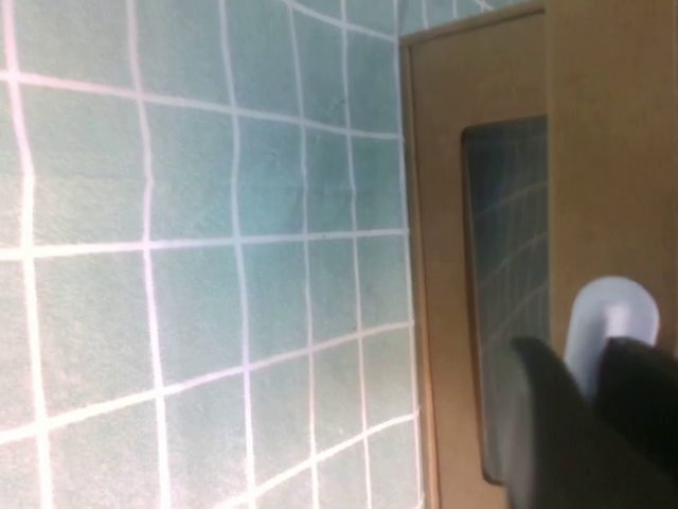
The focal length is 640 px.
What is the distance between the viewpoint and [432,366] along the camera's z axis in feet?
1.11

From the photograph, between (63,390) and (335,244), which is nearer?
(63,390)

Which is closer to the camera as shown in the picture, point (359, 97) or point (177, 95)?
point (177, 95)

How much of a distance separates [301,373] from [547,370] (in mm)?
192

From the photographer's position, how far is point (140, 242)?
212 mm

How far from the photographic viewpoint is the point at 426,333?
0.34 m

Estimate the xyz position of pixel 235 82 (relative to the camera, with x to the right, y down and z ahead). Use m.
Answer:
(-0.037, -0.070, 0.252)

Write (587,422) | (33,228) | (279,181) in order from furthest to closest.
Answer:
1. (279,181)
2. (33,228)
3. (587,422)

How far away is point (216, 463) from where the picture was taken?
0.764 feet

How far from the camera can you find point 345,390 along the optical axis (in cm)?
29.8

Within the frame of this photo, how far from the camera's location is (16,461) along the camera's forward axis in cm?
17.6

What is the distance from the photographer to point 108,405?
20.0 cm

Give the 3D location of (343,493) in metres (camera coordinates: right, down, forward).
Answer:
(0.006, 0.106, 0.292)

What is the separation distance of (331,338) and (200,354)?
77 mm

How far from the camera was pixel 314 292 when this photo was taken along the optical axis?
0.28 metres

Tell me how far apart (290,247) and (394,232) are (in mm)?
86

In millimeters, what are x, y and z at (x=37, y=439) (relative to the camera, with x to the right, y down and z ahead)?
(-82, 50, 181)

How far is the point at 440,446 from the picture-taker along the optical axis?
0.34 metres

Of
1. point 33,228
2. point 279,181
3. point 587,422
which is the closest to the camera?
point 587,422

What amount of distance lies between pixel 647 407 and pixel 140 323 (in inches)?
6.20

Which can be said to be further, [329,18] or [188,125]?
[329,18]

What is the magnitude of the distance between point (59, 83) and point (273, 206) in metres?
0.10

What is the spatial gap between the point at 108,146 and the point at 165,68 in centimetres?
3.9
